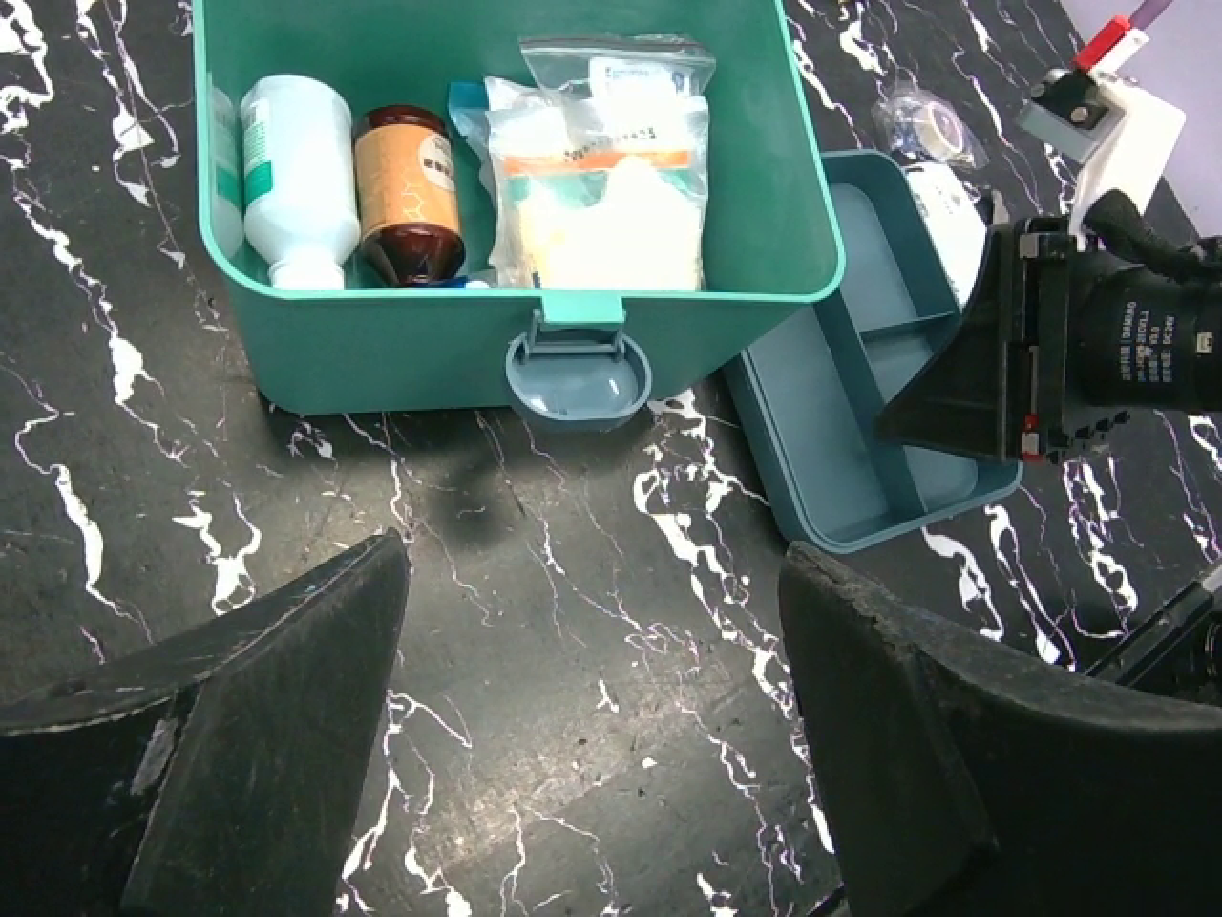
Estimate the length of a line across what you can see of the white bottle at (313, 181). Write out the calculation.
True span ≈ 4.2 cm
Endpoints: (244, 183), (353, 181)
Span in pixels = √((353 − 244)² + (183 − 181)²) = 109 px
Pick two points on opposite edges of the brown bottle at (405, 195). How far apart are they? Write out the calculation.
True span ≈ 4.1 cm
Endpoints: (357, 202), (453, 189)
Span in pixels = √((453 − 357)² + (202 − 189)²) = 97 px
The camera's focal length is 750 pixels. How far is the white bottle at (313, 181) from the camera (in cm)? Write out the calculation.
Depth = focal length × true span ÷ span in pixels = 750 × 4.2 ÷ 109 = 28.9 cm
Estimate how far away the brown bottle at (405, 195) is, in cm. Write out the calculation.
Depth = focal length × true span ÷ span in pixels = 750 × 4.1 ÷ 97 = 31.7 cm
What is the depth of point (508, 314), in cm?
23.7
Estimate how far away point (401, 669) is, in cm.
30.7
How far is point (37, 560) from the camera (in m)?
0.274
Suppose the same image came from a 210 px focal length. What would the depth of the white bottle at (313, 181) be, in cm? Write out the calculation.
Depth = focal length × true span ÷ span in pixels = 210 × 4.2 ÷ 109 = 8.1 cm
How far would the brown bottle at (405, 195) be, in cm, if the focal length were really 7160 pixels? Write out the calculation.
Depth = focal length × true span ÷ span in pixels = 7160 × 4.1 ÷ 97 = 302.6 cm
